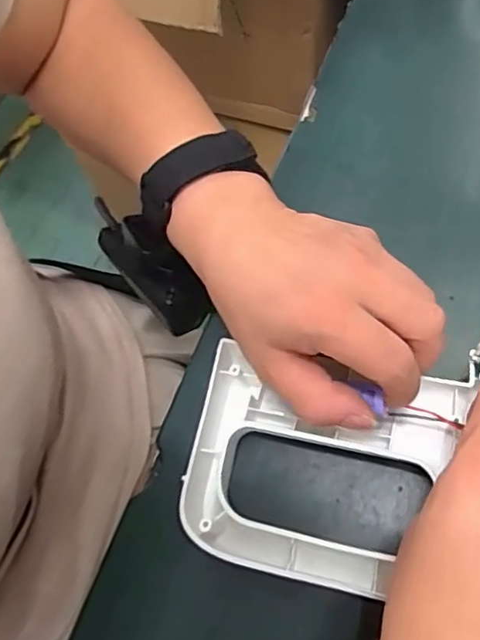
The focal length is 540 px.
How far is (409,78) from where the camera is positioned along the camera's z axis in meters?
0.343

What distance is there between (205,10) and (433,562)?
1.416 feet

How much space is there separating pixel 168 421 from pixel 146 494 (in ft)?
0.105

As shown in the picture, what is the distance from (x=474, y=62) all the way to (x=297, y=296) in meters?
0.266

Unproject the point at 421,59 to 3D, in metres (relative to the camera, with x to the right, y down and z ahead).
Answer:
(0.133, -0.194, 0.350)

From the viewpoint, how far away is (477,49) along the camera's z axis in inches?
13.73

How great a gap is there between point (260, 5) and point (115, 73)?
0.347m

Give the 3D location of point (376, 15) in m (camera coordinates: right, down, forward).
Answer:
(0.107, -0.242, 0.375)

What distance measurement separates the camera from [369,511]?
264 millimetres

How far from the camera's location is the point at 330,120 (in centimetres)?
34.8

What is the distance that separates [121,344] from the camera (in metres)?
0.409

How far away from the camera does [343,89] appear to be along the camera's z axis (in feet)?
1.154

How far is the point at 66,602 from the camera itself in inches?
12.87

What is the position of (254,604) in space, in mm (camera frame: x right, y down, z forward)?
(13, 114, 267)

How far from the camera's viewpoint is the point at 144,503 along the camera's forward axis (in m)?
0.291

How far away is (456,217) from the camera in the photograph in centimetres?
29.9
